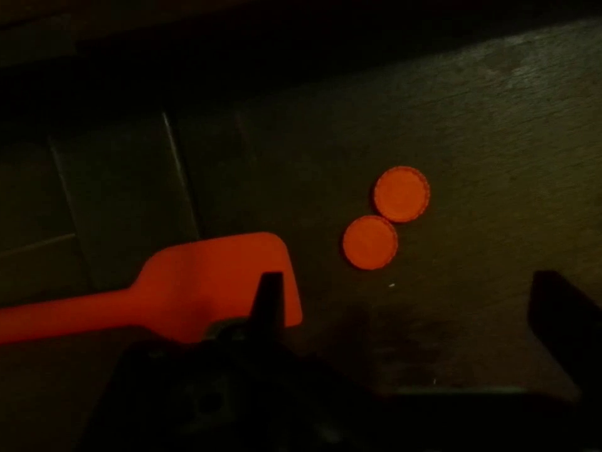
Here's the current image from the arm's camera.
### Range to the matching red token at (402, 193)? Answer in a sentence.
The depth of the matching red token at (402, 193) is 26.0 cm.

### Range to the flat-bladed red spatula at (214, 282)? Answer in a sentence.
The depth of the flat-bladed red spatula at (214, 282) is 26.8 cm.

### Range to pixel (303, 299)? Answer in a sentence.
The depth of pixel (303, 299) is 27.5 cm.

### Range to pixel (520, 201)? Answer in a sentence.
The depth of pixel (520, 201) is 26.2 cm.

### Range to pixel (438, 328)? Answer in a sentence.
The depth of pixel (438, 328) is 27.7 cm.

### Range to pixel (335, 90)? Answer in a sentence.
The depth of pixel (335, 90) is 25.3 cm.

